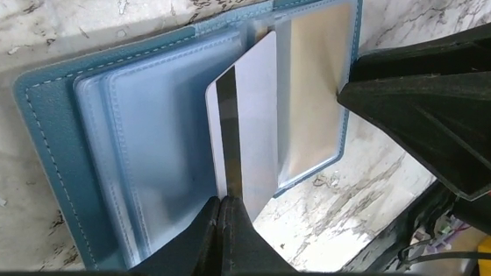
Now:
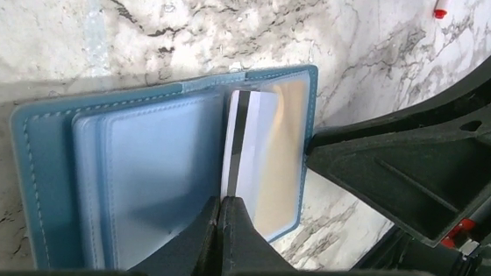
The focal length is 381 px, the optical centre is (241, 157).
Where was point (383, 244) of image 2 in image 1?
[437, 185]
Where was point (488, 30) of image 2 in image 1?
out of view
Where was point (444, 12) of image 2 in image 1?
out of view
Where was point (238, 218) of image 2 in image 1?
on the gripper
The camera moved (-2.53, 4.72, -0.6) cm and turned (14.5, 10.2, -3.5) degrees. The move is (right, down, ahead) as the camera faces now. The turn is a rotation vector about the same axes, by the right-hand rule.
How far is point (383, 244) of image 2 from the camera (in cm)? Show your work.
Same point in image 1: (437, 185)
Lens distortion: small
Without the rotation = (437, 185) rotated by (-14.5, -10.2, 3.5) degrees = (360, 290)
Parallax in y = 290 - 244 = 46 px
Pixels from centre = 290 - 157 = 133 px
Depth = (focal length * move down - pixels from centre * move ahead) / parallax = (381 * 4.72 - 133 * (-0.6)) / 46 = (1798.32 - (-79.8)) / 46 = 1878.12 / 46 = 40.8 cm
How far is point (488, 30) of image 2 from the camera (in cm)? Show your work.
Same point in image 1: out of view, so can't triangulate
Depth by eye ~ 47.4 cm
